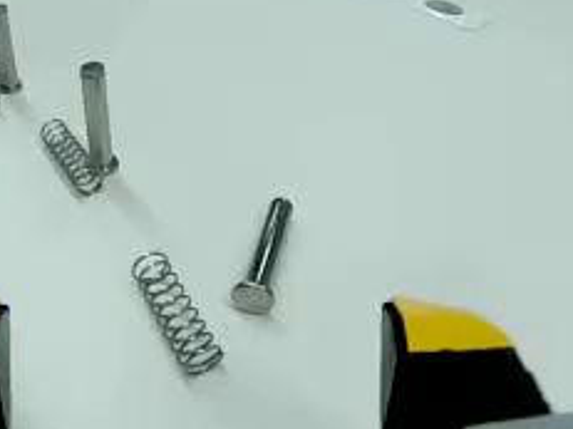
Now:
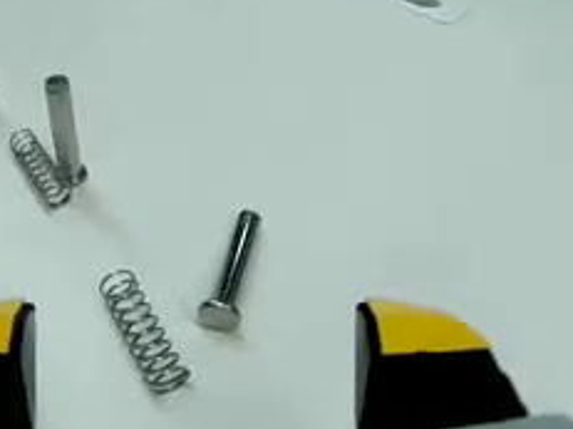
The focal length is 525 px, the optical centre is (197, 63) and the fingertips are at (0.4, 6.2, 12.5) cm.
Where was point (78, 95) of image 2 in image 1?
[111, 85]
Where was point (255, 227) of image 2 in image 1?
[287, 214]
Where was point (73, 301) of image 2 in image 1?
[102, 284]
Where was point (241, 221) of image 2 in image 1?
[273, 208]
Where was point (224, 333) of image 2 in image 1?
[257, 315]
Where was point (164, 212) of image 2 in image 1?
[196, 199]
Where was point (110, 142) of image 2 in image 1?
[141, 134]
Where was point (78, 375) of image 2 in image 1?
[105, 356]
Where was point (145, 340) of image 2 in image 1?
[177, 322]
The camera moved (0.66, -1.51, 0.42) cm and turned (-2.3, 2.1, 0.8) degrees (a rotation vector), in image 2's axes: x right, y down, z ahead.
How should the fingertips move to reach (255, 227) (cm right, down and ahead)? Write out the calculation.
Match in image 1: (287, 214)
Lens distortion: small
With the camera's turn undone = (287, 214) rotated by (2.3, -2.1, -0.8) degrees = (268, 190)
Shift in y = 190 - 227 = -37 px
Pixels from centre = 190 - 63 = 127 px
Depth = (focal length · move down - pixels from centre · move ahead) / shift = (525 · (-1.51) - 127 · 0.42) / (-37) = (-792.75 - 53.34) / (-37) = -846.09 / (-37) = 22.9 cm
Right of the camera ≈ 2.6 cm
Down from the camera ≈ 7.5 cm
From the fingertips = (right, down, depth) - fingertips = (2.6, 7.5, 22.9) - (0.4, 6.2, 12.5) = (2.2, 1.3, 10.4) cm
Is that point where the fingertips would close? no
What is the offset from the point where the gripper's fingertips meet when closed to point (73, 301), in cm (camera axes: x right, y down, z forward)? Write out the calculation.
Match in image 1: (102, 284)
Lens distortion: too large to triangulate
Estimated depth ≈ 19.2 cm
Right of the camera ≈ -5.0 cm
Down from the camera ≈ 9.6 cm
From the fingertips = (right, down, depth) - fingertips = (-5.0, 9.6, 19.2) - (0.4, 6.2, 12.5) = (-5.4, 3.4, 6.7) cm
Is that point where the fingertips would close? no
